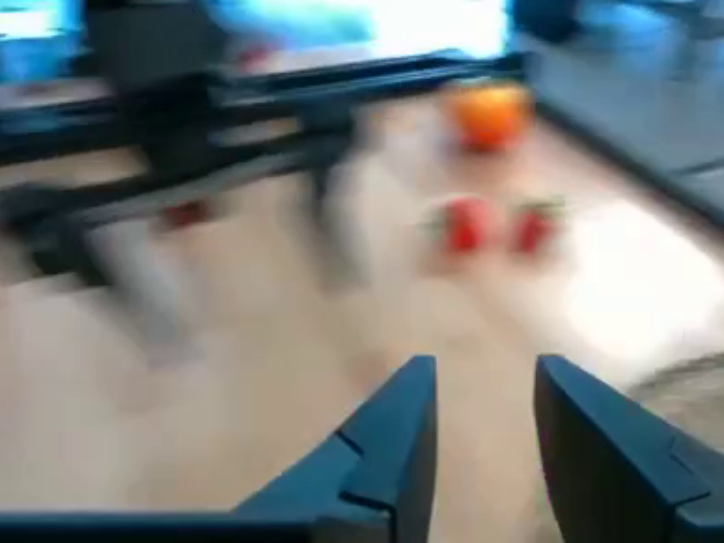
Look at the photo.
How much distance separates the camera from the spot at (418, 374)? Depth: 3.8 in.
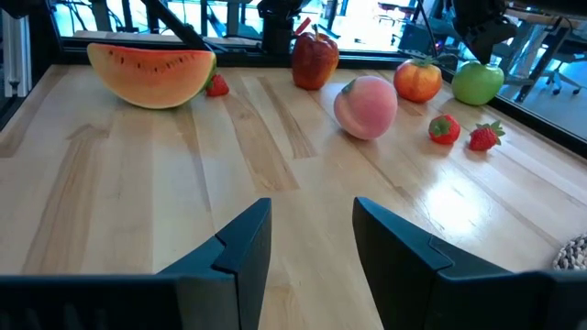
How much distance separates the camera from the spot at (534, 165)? Depth: 15.7 in.
